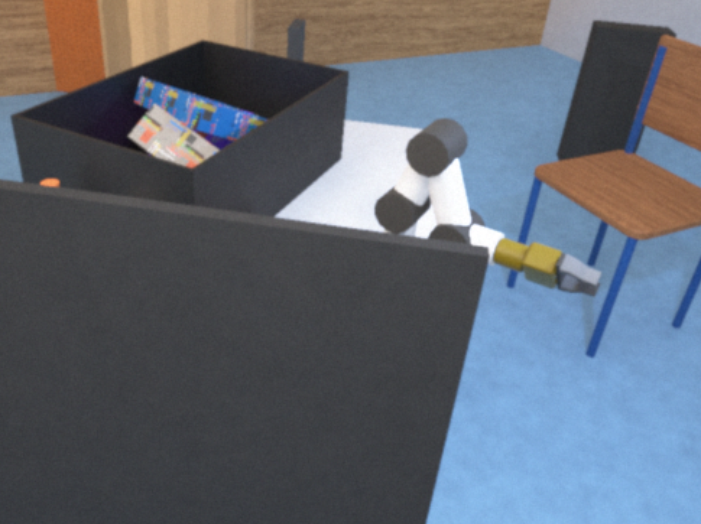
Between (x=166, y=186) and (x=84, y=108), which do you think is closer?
(x=166, y=186)

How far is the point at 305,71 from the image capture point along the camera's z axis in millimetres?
1552

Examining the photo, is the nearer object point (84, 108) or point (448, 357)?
point (448, 357)

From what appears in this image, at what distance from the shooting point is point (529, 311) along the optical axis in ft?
7.58

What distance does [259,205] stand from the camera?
4.280ft

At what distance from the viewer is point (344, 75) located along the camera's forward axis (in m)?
1.50

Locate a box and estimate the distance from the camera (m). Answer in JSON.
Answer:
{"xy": [197, 110], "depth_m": 1.230}

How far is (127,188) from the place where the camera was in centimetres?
113.2

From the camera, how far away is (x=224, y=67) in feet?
5.37

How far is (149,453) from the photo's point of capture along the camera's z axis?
0.95 metres

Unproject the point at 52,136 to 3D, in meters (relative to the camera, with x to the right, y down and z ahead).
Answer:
(-0.523, -0.221, 1.149)

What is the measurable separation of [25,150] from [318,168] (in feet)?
2.03

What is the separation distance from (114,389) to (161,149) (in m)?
0.53

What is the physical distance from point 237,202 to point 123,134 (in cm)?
41.9

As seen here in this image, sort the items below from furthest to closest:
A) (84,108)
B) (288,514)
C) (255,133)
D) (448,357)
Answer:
(84,108)
(255,133)
(288,514)
(448,357)

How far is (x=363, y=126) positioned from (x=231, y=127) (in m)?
0.61

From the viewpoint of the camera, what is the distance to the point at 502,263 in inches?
42.14

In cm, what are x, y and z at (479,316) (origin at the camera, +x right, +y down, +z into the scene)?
(42.0, 17.9, 225.7)
